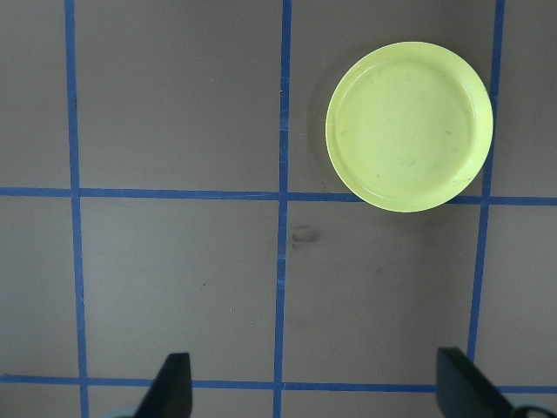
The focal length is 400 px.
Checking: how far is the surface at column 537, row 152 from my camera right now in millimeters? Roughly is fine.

~466 mm

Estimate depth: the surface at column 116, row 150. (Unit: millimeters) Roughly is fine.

~467 mm

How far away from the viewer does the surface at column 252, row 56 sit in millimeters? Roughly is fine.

~452 mm

